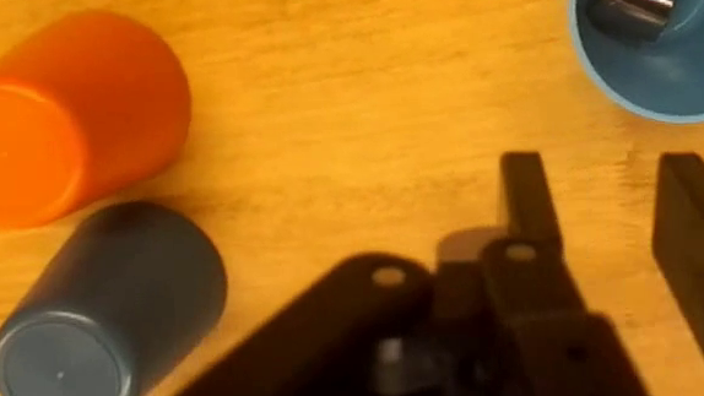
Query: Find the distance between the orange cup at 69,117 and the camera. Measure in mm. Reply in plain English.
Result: The orange cup at 69,117 lies at roughly 320 mm from the camera.
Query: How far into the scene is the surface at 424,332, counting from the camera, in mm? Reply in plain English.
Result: Along the camera's viewing axis, the surface at 424,332 is 118 mm out.
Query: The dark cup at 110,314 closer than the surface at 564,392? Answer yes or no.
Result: no
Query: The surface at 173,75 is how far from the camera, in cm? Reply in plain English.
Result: Along the camera's viewing axis, the surface at 173,75 is 38.8 cm out.
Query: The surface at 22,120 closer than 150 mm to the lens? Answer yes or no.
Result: no
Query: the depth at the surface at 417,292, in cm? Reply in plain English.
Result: The surface at 417,292 is at a depth of 12.0 cm.
